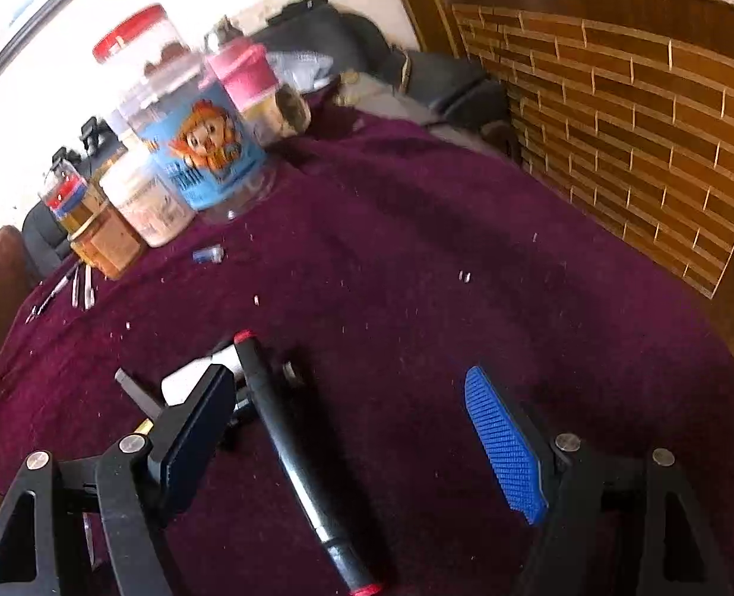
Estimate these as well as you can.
(1) The varnished wood panel at column 635, row 119 — depth in cm? A rough figure will do.
Solution: 51
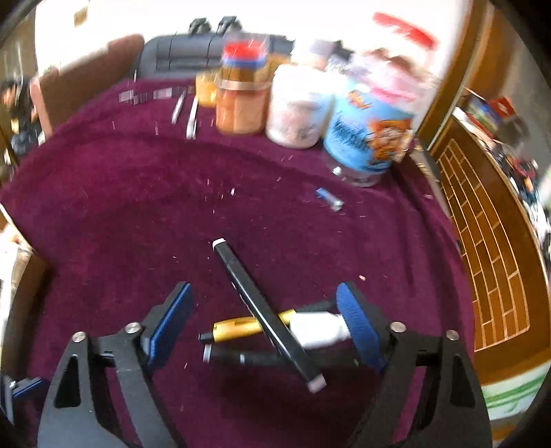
(2) The black pen at column 241, row 358 — depth in cm? A rough figure will do.
Solution: 13
